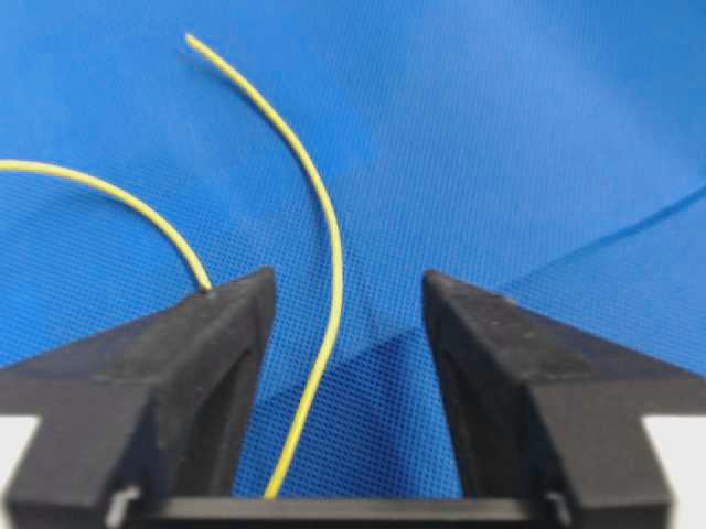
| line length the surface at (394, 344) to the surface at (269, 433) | 3.0 centimeters |
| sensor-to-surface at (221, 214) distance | 15.2 centimeters |
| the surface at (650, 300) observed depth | 14.9 centimeters |
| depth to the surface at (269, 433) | 13.4 centimeters |
